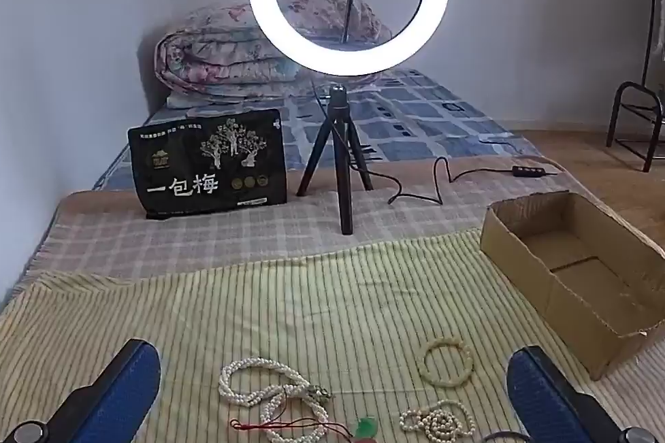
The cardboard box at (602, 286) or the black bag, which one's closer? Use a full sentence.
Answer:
When the black bag and the cardboard box at (602, 286) are compared by distance to the camera, the closer is the cardboard box.
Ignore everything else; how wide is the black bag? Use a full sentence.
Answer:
The span of the black bag from edge to edge is 144 mm.
